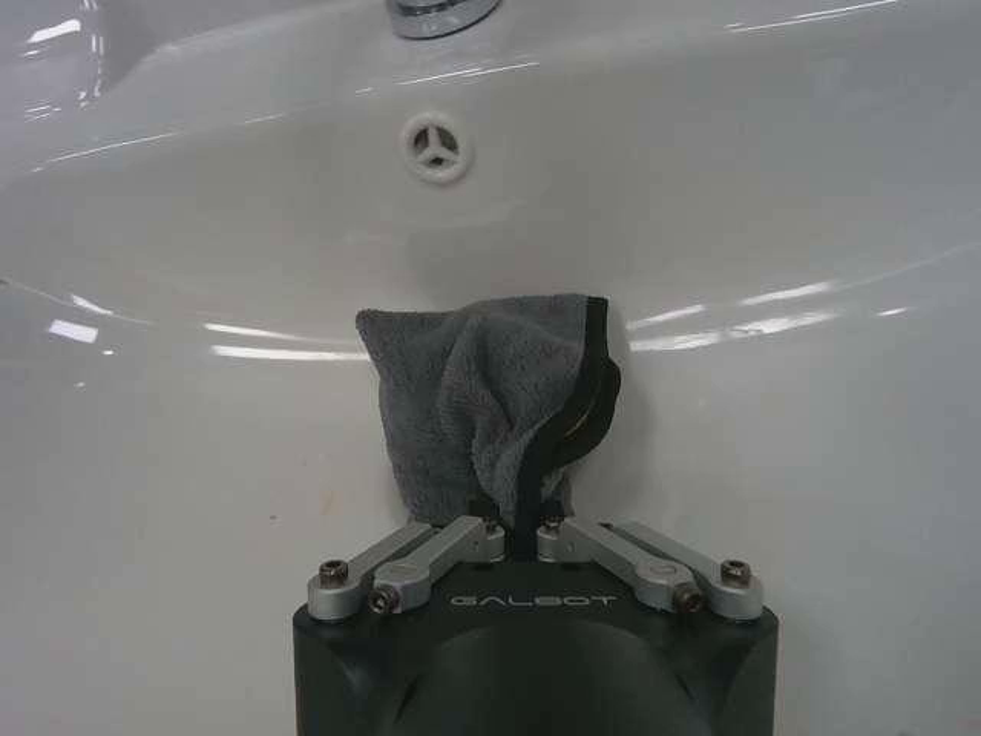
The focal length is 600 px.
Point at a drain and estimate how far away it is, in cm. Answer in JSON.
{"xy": [437, 152], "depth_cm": 21.6}
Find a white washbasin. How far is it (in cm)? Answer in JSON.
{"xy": [747, 169], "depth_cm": 19.9}
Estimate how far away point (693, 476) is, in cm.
22.0
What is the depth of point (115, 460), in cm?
28.3
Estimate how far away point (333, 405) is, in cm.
27.7
